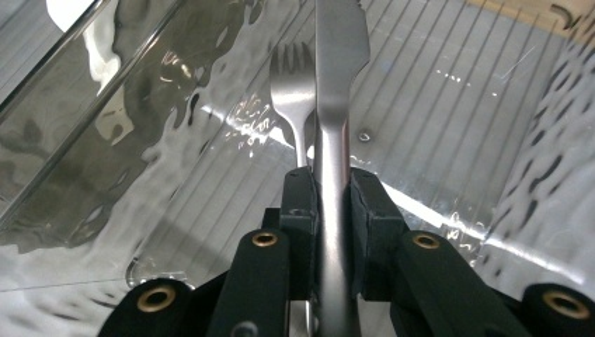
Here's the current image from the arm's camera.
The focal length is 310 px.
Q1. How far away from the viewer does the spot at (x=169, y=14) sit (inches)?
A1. 4.4 in.

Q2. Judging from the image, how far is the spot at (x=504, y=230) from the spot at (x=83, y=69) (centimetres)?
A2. 17.9 cm.

